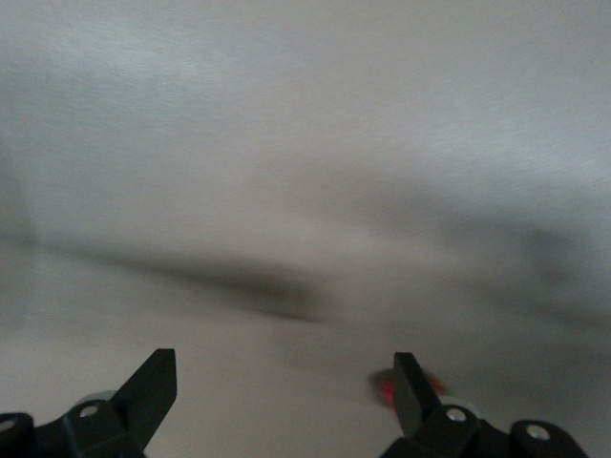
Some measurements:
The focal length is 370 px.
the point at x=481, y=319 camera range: 207 mm
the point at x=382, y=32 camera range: 170 mm
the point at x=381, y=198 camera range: 190 mm
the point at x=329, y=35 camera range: 170 mm
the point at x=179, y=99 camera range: 177 mm
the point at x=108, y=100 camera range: 177 mm
